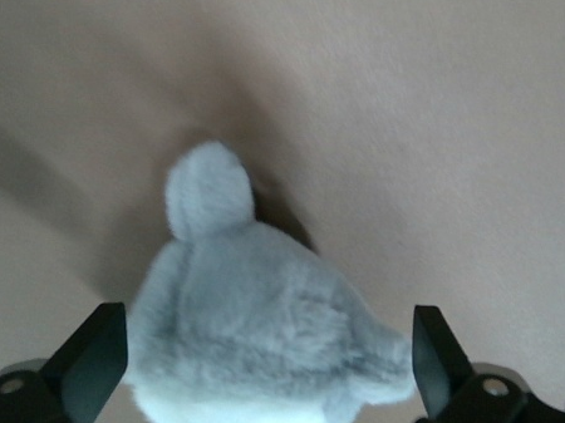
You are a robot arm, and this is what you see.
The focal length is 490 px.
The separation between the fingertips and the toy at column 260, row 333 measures 0.02 m.
